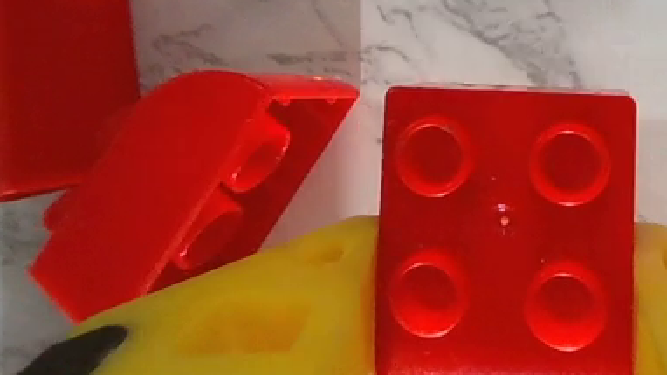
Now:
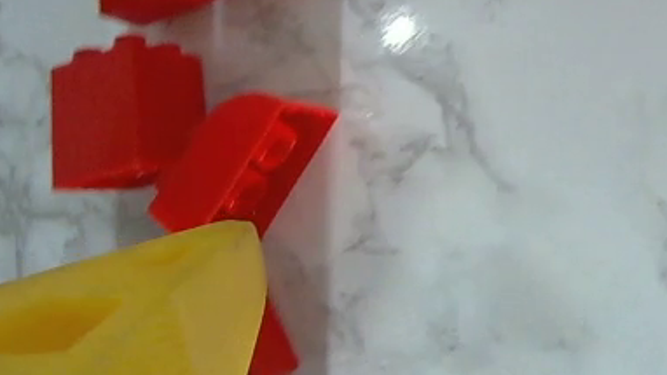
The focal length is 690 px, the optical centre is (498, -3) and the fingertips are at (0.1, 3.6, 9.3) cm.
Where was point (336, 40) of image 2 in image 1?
out of view
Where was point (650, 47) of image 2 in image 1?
out of view
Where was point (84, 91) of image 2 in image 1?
out of view
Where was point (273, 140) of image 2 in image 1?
[254, 146]
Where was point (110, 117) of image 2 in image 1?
out of view
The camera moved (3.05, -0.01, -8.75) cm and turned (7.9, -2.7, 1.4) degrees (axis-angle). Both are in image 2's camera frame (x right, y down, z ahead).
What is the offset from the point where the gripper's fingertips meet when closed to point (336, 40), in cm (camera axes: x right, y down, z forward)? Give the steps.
In image 1: out of view, so can't triangulate
Estimated depth ≈ 22.3 cm
Right of the camera = (x - centre x) · depth / focal length = (336 - 498) · 22.3 / 690 = -5.2 cm
Down from the camera = (y - centre y) · depth / focal length = (40 - (-3)) · 22.3 / 690 = 1.4 cm
From the fingertips = (right, down, depth) - fingertips = (-5.2, 1.4, 22.3) - (0.1, 3.6, 9.3) = (-5.3, -2.2, 13.0) cm
Between the fingers? no
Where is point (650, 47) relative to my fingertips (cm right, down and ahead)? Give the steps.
In image 1: out of view, so can't triangulate
Estimated depth ≈ 19.5 cm
Right of the camera = (x - centre x) · depth / focal length = (650 - 498) · 19.5 / 690 = 4.3 cm
Down from the camera = (y - centre y) · depth / focal length = (47 - (-3)) · 19.5 / 690 = 1.4 cm
From the fingertips = (right, down, depth) - fingertips = (4.3, 1.4, 19.5) - (0.1, 3.6, 9.3) = (4.2, -2.2, 10.2) cm
Between the fingers? no
